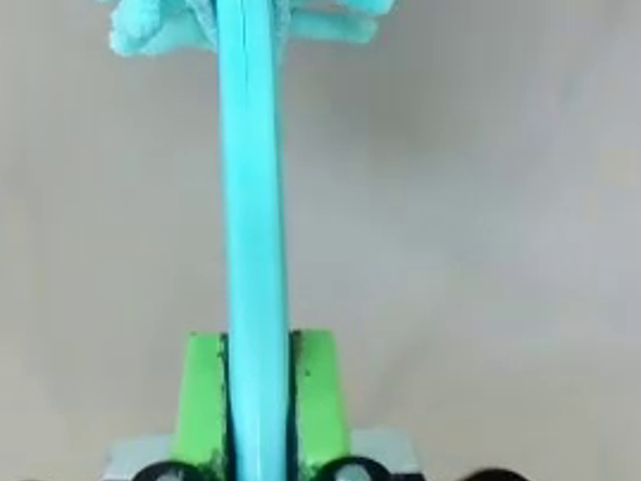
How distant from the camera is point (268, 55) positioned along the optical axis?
0.440ft

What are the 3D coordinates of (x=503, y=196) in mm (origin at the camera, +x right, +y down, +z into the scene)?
(94, -21, 433)

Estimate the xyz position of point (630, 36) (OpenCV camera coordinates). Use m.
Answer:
(0.166, -0.102, 0.426)

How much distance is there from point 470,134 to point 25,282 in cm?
25.3

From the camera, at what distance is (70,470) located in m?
0.454

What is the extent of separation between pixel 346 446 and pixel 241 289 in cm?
2.9

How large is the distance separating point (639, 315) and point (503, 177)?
102 millimetres

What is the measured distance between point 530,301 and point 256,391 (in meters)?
0.326

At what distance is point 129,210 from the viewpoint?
451 mm

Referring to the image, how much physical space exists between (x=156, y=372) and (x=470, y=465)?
17.2 centimetres

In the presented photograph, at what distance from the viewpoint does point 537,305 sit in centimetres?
43.1

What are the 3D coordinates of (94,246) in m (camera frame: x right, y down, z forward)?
(-0.121, 0.004, 0.453)

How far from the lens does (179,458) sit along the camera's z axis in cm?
11.5

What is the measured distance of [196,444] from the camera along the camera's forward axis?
118mm

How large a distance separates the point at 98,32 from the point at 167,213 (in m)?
0.109

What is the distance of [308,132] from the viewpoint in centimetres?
44.2

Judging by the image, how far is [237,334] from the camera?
0.129 metres

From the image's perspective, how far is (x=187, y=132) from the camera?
0.448 meters
